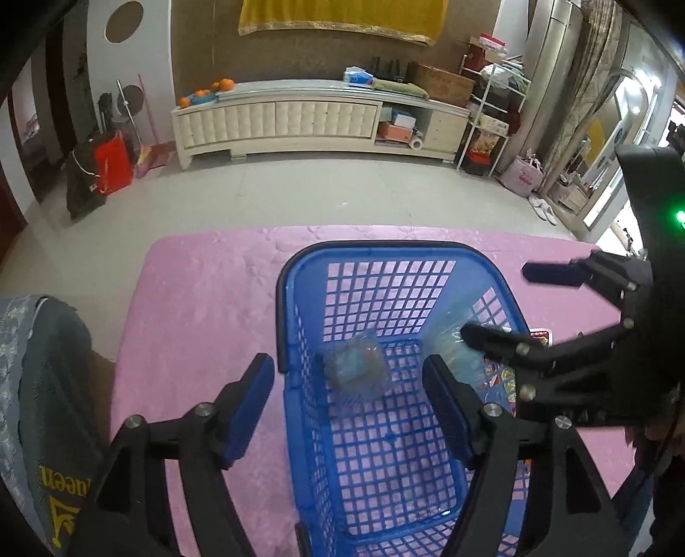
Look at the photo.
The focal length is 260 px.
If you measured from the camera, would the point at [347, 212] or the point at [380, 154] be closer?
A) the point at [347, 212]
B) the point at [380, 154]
A)
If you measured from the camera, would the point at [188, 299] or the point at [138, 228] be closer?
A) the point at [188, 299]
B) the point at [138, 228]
A)
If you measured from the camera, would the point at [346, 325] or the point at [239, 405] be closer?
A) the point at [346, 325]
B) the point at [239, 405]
B)
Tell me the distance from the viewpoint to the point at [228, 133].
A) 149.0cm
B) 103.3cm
B)
